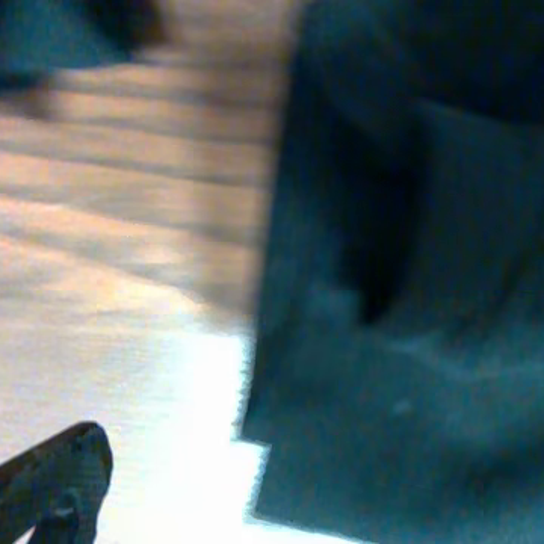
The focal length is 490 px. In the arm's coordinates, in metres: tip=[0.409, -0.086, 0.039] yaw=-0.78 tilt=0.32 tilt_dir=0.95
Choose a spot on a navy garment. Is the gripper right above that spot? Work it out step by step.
Navy garment: at (535, 281)
Where the gripper would land: (348, 365)
Error right in the picture ~ 0.052 m
Error up in the picture ~ 0.026 m
Picture right, in the arm's axes = (cos(yaw), sin(yaw)) = (cos(-0.78), sin(-0.78)) = (0.711, -0.703)
Picture up, in the arm's axes = (-sin(yaw), cos(yaw)) = (0.703, 0.711)
Move = error right * picture right + error up * picture up = 0.052 * (0.711, -0.703) + 0.026 * (0.703, 0.711) = (0.055, -0.018) m
Goal = tip + move = (0.409, -0.086) + (0.055, -0.018) = (0.464, -0.104) m
Distance to move = sqrt(0.055**2 + (-0.018)**2) = 0.058 m
Lined up (within 0.02 m)? 0.058 >= 0.02, so no
